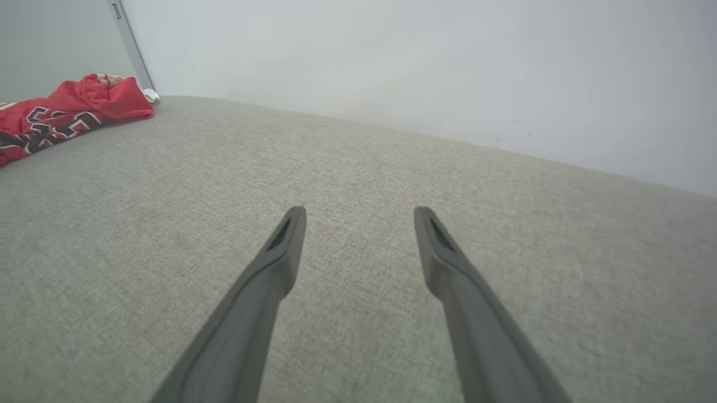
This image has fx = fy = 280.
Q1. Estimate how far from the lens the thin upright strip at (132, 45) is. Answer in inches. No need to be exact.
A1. 29 inches

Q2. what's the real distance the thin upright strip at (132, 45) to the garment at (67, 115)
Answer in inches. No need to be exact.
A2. 25 inches

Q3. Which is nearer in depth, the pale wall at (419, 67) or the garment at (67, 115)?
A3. the garment

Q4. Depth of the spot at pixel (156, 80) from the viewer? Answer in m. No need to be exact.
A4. 0.79 meters

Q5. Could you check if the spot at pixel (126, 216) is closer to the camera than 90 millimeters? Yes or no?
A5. no

